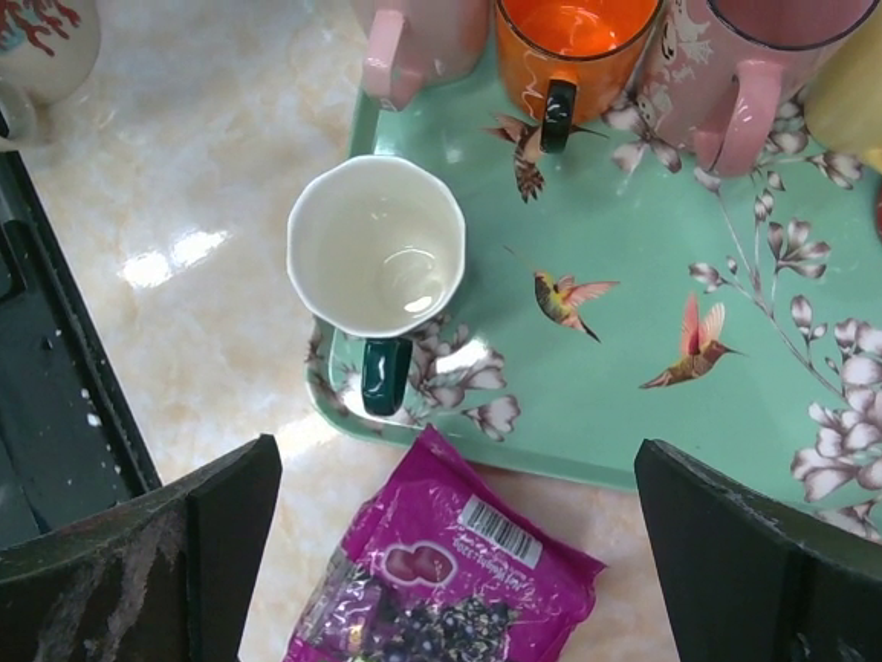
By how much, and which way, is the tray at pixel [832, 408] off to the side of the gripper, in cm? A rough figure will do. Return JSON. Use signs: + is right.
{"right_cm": 23}
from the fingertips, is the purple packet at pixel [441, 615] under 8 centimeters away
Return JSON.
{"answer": false}
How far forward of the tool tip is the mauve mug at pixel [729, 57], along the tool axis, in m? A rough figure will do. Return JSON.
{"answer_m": 0.21}
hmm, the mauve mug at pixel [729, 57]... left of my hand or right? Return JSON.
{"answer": "right"}
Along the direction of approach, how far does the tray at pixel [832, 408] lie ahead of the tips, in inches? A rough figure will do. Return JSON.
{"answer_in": 6}
